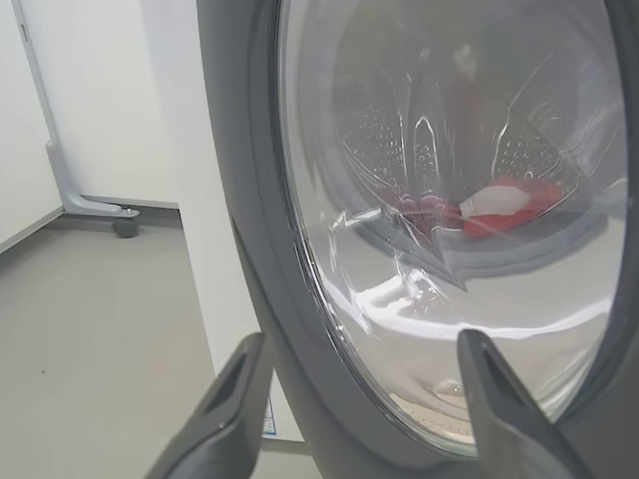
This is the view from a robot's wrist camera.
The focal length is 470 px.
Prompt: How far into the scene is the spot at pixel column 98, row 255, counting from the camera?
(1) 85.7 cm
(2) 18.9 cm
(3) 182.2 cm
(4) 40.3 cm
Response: 1

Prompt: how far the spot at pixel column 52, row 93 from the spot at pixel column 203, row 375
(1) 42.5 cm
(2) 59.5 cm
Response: 2

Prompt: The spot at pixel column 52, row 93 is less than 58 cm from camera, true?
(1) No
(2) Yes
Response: 1

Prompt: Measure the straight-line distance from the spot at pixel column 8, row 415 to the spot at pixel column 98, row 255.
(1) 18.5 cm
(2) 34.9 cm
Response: 2

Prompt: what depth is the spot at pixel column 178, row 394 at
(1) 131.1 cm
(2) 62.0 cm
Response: 2

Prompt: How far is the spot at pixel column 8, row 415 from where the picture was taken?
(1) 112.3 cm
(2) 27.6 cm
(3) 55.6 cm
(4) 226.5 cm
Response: 3

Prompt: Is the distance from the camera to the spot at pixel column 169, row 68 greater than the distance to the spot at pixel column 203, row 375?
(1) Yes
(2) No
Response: 2

